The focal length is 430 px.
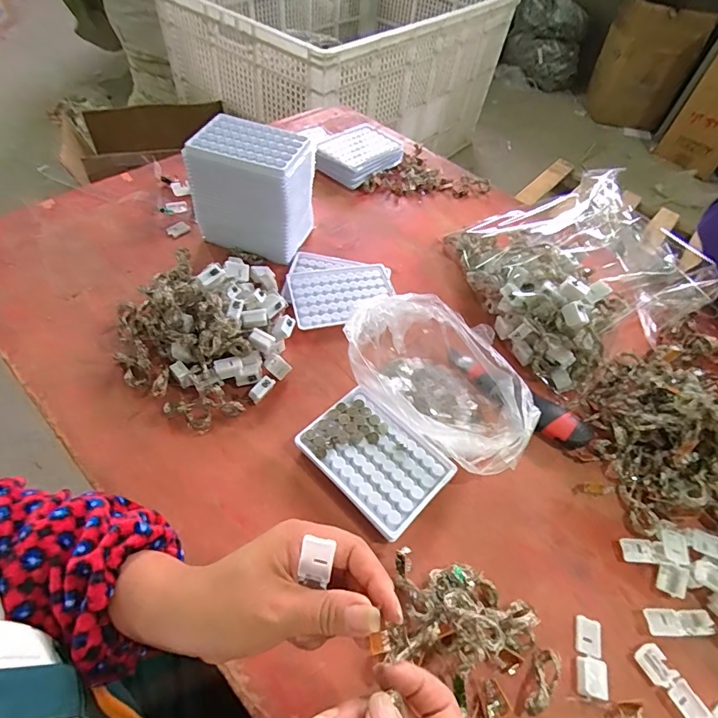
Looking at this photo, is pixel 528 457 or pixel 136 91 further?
pixel 136 91

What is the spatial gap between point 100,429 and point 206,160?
31.7 centimetres

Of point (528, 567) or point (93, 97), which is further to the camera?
point (93, 97)

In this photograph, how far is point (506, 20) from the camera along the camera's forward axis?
150.1 cm

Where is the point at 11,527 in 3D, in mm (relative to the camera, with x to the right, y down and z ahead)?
(-229, 111, 285)

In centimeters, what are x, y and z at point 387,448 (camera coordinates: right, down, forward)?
(2.7, 8.7, 41.9)

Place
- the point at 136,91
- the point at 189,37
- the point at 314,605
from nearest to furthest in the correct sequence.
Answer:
the point at 314,605
the point at 189,37
the point at 136,91

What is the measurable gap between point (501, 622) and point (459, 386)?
231 millimetres

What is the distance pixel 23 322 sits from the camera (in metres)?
0.474

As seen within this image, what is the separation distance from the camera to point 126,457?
409 mm

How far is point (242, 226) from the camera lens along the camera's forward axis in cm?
54.4

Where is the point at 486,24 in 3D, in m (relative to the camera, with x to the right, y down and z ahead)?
(0.421, -1.100, 1.427)

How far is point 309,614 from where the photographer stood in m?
0.237

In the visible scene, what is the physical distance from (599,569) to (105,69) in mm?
2147

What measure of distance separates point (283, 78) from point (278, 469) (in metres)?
1.116

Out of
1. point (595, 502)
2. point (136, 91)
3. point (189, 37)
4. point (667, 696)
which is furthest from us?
point (136, 91)

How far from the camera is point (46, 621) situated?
0.259 m

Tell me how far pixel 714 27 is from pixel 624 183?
723mm

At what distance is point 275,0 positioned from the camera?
156.5 centimetres

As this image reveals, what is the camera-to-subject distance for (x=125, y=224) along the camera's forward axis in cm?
59.0

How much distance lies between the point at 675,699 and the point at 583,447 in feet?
0.691

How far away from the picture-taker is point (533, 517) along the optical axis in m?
0.415

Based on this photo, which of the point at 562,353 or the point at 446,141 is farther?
the point at 446,141
